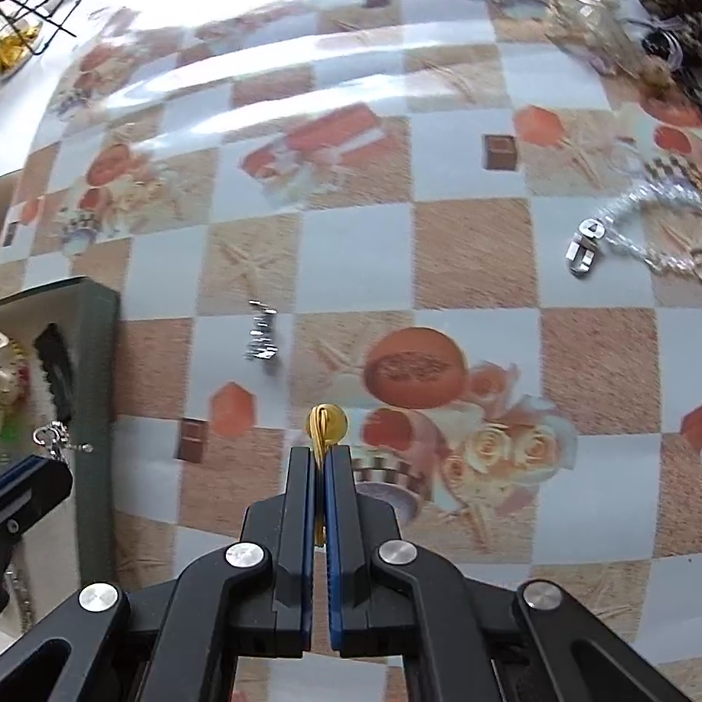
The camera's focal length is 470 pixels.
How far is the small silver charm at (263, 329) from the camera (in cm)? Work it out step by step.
Actual span: about 3.2 cm
Edges: (262, 360), (264, 305)
Span in pixels = sqrt((264 - 262)^2 + (360 - 305)^2) = 55 px
Distance from the camera = focal length * actual span / span in pixels = 470 * 3.2 / 55 = 27.3 cm
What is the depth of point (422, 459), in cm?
22.4
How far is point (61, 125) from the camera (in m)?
0.40
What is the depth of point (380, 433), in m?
0.23
